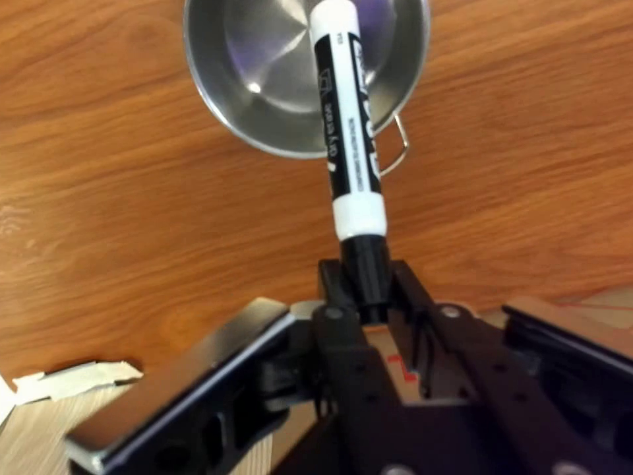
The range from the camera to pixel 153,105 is 10.8 inches.
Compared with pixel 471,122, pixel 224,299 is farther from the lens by 2.3 inches.
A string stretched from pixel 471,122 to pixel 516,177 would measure 1.8 inches.
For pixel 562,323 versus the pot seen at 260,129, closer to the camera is pixel 562,323.
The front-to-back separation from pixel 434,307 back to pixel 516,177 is 6.3 inches.
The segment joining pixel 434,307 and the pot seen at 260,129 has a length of 5.0 inches.
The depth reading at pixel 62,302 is 13.3 inches.
